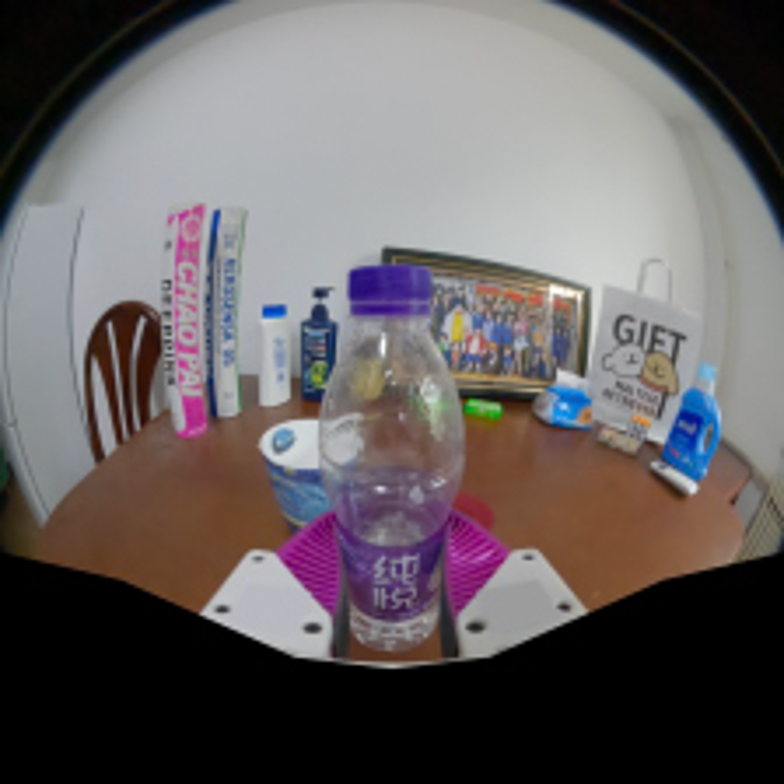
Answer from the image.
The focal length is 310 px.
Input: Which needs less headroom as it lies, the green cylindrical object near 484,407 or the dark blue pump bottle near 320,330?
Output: The green cylindrical object is less tall.
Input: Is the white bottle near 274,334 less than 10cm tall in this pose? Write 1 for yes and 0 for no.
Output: 0
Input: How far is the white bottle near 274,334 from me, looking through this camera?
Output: That's 55.3cm.
